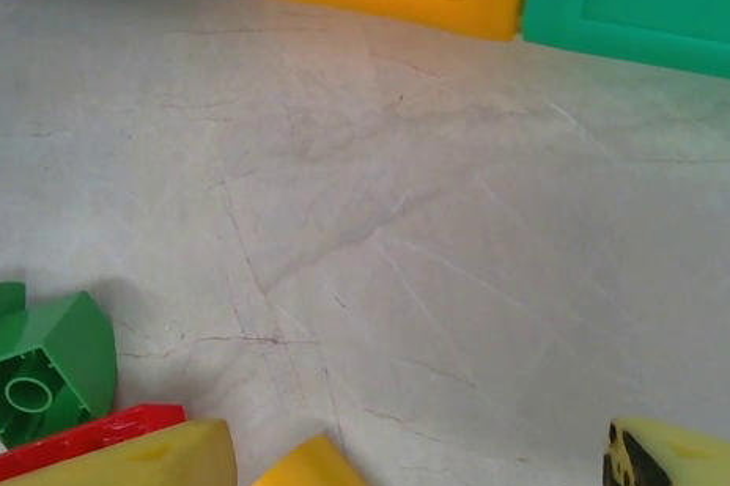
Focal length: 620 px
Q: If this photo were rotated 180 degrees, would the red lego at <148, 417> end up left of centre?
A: No.
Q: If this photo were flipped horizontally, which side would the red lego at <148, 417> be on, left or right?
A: Right.
